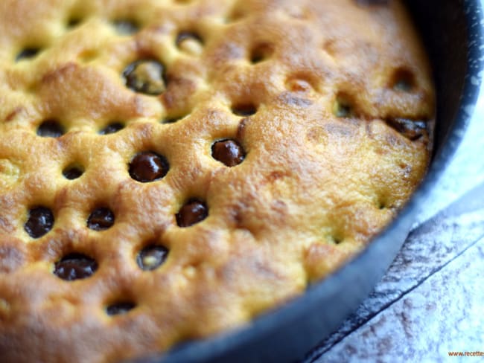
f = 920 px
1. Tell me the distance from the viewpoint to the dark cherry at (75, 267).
I'd say 38.0 cm.
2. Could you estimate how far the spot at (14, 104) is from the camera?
The depth is 42.6 cm.
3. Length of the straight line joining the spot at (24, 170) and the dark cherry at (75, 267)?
Looks like 5.5 cm.
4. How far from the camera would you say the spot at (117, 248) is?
The depth is 37.9 cm.
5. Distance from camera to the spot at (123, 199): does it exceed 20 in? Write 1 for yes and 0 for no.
0
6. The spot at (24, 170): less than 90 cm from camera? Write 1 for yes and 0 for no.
1
